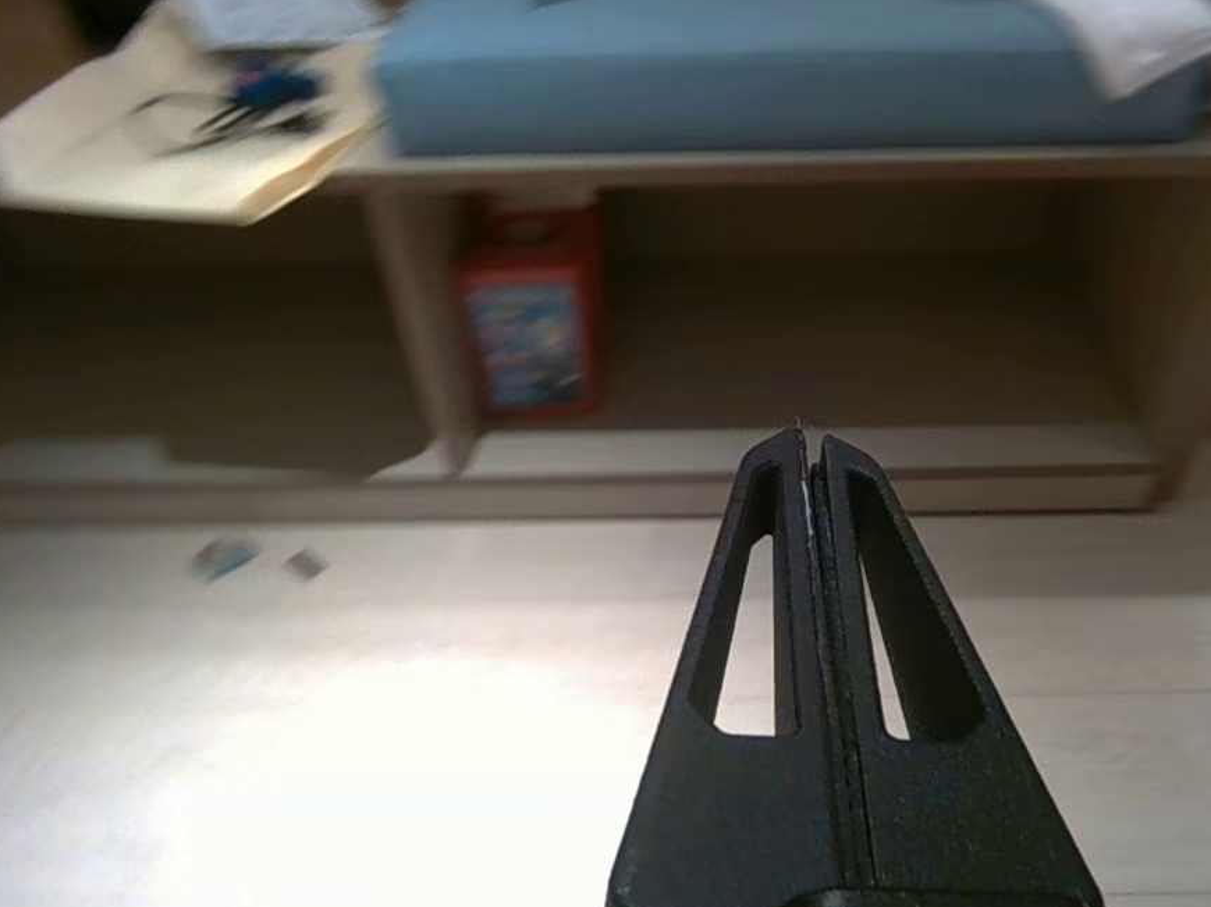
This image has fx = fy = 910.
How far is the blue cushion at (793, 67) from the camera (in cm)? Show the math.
Actual span ≈ 58.5 cm
Edges: (376, 75), (1082, 63)
Span in the image = √((1082 - 376)² + (75 - 63)²) = 706 px
Depth = focal length × actual span / span in the image = 910 × 58.5 / 706 = 75.4 cm
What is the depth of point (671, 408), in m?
1.089
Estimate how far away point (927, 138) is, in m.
0.784
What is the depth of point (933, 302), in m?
1.239
